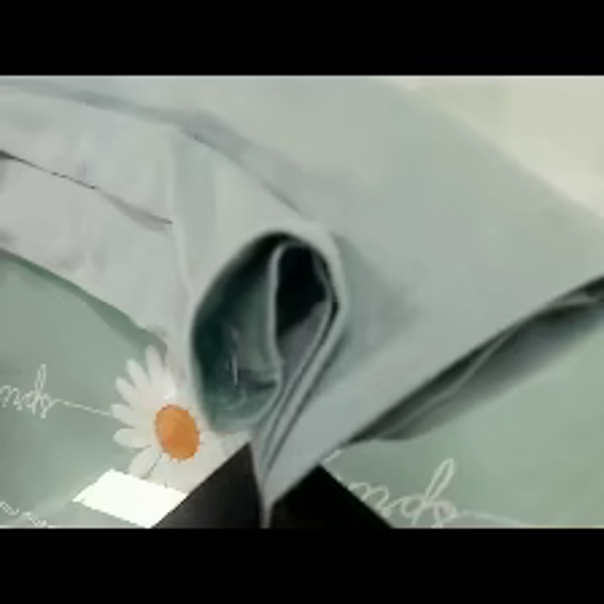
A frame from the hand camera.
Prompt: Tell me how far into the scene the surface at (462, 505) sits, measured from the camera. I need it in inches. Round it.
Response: The camera is 13 inches from the surface at (462, 505).

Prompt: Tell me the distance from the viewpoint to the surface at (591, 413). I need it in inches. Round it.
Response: The surface at (591, 413) sits about 12 inches away.

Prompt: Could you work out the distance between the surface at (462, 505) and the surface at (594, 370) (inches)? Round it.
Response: Best guess: 4 inches.

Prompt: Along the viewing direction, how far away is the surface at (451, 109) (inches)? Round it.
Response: 12 inches or so.

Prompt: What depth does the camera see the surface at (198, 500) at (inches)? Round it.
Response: Somewhere near 6 inches.

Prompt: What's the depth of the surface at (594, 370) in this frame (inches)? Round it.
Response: 12 inches, roughly.

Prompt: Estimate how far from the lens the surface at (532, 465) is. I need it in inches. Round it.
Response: Around 13 inches.

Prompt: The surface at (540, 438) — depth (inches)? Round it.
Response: I'd say 12 inches.

